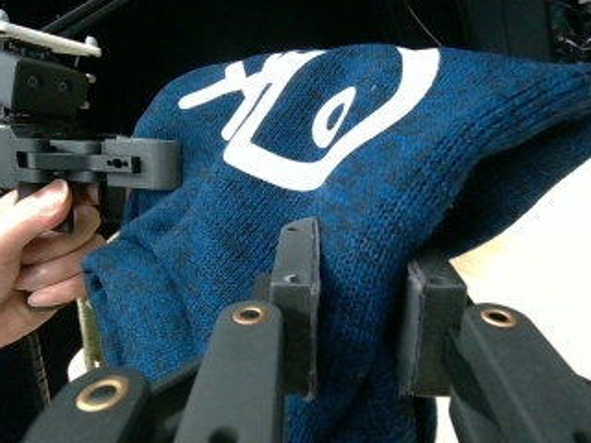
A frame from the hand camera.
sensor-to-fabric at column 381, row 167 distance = 9.0 centimeters
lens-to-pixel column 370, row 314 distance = 8.3 centimeters
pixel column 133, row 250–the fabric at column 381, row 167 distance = 13.9 centimeters
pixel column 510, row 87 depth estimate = 8.1 centimeters
